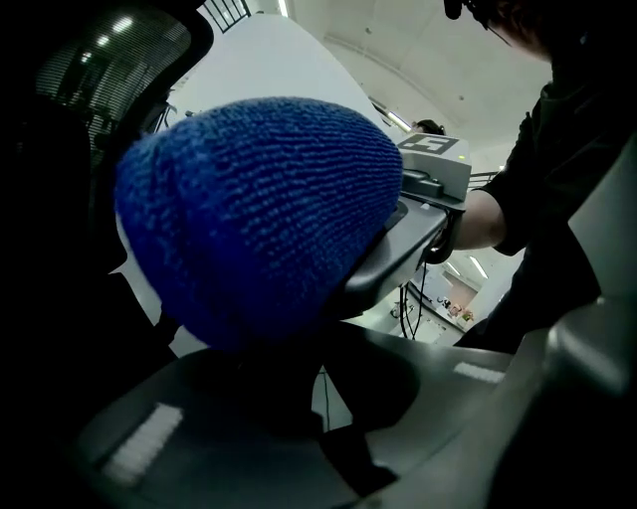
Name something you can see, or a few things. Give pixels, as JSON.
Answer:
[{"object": "cloth", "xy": [259, 209]}]

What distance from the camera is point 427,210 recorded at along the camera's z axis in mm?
108

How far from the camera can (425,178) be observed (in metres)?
0.117

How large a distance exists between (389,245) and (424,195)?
7.3 cm

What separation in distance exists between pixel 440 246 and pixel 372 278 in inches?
3.58

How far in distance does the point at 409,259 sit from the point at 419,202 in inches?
2.40

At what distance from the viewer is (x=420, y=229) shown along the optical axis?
0.096 meters

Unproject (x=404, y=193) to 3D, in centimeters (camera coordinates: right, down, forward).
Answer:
(7.8, -5.2, 12.4)

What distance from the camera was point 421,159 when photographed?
0.117 m

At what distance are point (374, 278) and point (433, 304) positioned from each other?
1551 millimetres

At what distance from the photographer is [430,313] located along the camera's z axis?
102.9cm

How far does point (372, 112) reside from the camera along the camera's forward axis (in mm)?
1535

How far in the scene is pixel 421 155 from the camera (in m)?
0.116

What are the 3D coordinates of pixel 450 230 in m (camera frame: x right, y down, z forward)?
(0.122, -0.018, 0.114)

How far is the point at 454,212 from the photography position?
107 millimetres
